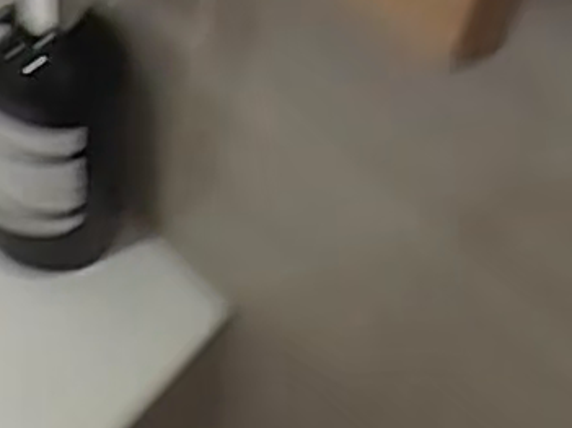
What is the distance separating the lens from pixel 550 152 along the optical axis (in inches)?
17.88

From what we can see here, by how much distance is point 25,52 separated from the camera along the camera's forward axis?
1.586 ft

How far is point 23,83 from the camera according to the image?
1.591 ft

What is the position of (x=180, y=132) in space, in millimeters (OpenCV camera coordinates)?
(-50, -39, 535)

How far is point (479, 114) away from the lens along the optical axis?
455mm

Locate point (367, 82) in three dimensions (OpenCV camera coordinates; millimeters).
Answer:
(33, -55, 470)

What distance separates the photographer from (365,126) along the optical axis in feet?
1.578

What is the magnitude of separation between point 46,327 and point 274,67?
18.6cm

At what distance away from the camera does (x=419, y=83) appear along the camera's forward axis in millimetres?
455

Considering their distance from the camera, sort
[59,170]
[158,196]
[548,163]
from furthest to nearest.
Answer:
[158,196] → [59,170] → [548,163]

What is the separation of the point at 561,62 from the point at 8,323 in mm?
304

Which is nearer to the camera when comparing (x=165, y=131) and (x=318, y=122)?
(x=318, y=122)

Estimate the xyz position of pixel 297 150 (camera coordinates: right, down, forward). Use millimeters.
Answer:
(5, -28, 505)

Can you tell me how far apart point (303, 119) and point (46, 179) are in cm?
12.3

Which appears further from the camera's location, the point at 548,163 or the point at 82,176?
the point at 82,176

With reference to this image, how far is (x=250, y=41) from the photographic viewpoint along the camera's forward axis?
484 mm

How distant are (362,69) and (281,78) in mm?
38

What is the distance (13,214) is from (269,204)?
0.401 ft

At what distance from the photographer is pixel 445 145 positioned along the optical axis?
1.543 feet

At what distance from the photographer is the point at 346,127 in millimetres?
485

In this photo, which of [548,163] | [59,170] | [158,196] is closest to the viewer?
[548,163]

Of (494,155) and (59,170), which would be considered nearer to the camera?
(494,155)

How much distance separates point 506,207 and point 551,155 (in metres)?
0.032
